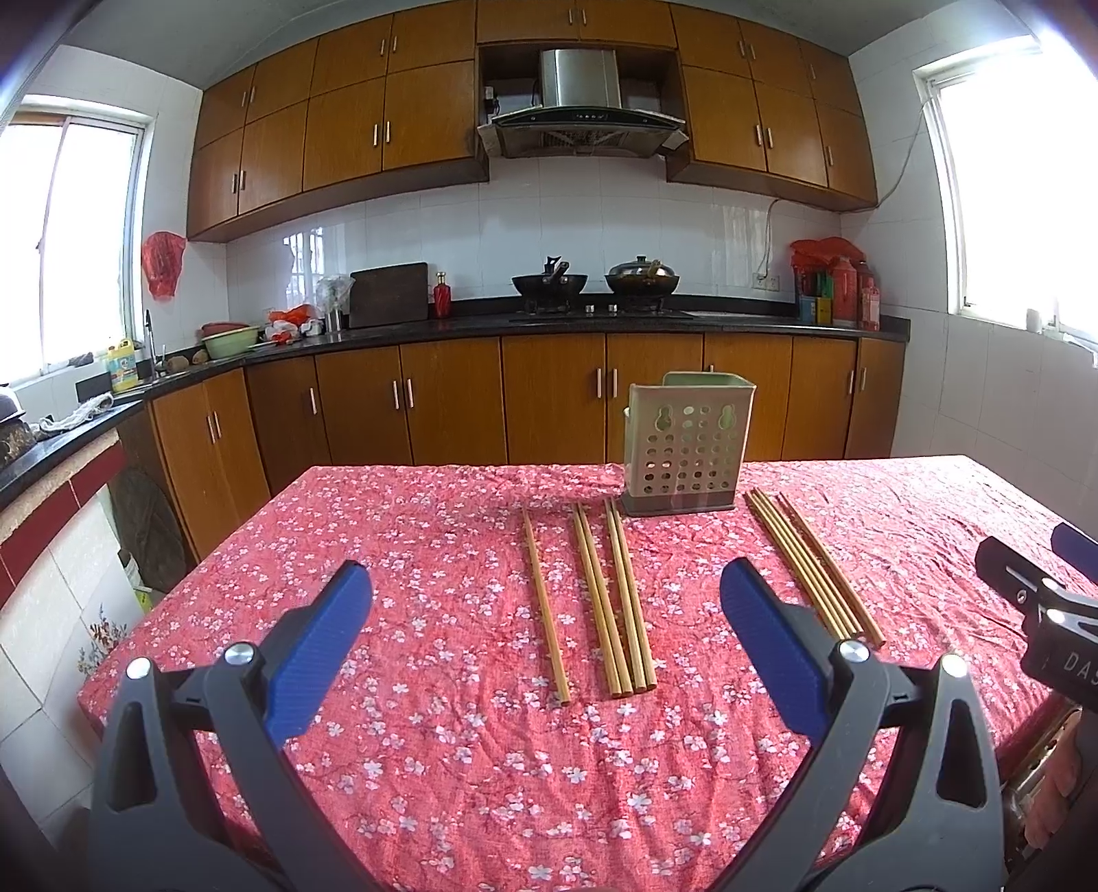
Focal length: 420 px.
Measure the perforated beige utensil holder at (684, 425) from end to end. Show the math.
Actual size ≈ 15.5 cm
Opposite edges: (685, 513), (691, 372)
Size in the image = √((691 − 685)² + (513 − 372)²) = 141 px
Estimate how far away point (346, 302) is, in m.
1.838
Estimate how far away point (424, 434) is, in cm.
156.3
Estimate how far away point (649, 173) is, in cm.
172.3
